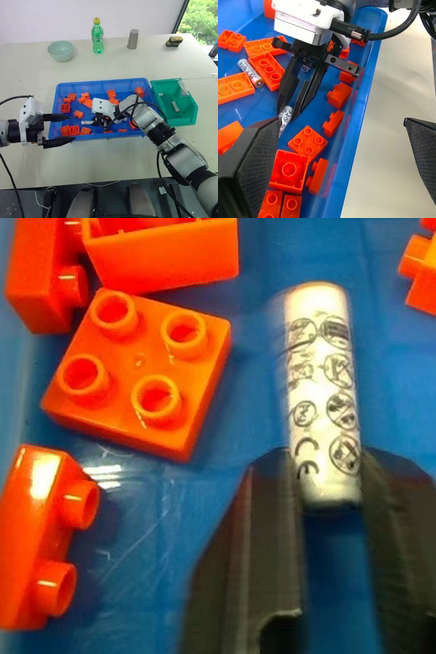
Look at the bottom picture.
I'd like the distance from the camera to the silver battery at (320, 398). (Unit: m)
0.103 m or so.
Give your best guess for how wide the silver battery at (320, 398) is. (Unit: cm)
The silver battery at (320, 398): about 1.5 cm.
